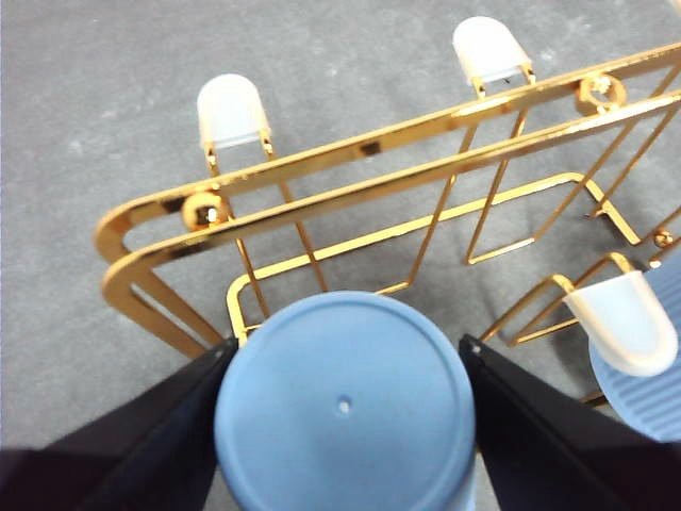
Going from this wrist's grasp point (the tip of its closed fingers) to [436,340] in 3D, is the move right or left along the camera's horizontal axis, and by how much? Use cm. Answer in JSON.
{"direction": "right", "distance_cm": 1.9}

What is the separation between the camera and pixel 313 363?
106 mm

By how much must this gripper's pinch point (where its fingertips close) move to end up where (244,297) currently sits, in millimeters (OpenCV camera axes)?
(-61, -2, 152)

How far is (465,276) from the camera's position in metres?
0.286

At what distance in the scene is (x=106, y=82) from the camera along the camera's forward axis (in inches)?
14.39

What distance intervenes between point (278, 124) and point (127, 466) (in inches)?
11.59

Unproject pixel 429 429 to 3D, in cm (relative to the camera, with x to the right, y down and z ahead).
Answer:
(1.6, 3.5, 9.7)

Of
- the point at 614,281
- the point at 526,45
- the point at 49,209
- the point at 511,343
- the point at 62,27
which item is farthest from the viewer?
the point at 62,27

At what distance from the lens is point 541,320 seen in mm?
274

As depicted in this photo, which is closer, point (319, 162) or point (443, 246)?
point (319, 162)

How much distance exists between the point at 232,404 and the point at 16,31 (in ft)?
1.451

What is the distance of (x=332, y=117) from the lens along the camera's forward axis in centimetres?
34.3

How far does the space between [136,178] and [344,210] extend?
0.142 m

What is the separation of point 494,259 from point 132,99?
0.281m

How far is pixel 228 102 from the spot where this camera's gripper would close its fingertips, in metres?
0.080

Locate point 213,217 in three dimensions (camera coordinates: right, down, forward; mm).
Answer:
(-29, -8, 104)

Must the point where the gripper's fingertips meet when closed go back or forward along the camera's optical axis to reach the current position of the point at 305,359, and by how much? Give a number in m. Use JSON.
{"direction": "back", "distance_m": 0.026}

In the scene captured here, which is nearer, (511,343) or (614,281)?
(614,281)

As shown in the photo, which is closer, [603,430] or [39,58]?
[603,430]

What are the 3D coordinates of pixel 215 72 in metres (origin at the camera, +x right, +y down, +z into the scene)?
(-0.100, -0.138, 0.366)

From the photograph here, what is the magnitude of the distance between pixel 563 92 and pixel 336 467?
10.2 centimetres

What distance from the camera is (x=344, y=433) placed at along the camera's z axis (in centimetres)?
9.7

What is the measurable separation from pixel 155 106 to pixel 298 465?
1.070 feet

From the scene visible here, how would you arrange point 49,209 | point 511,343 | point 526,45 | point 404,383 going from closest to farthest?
point 404,383 < point 511,343 < point 49,209 < point 526,45

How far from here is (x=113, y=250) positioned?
0.351 feet

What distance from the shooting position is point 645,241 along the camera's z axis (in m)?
0.291

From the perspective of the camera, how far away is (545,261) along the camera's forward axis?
290mm
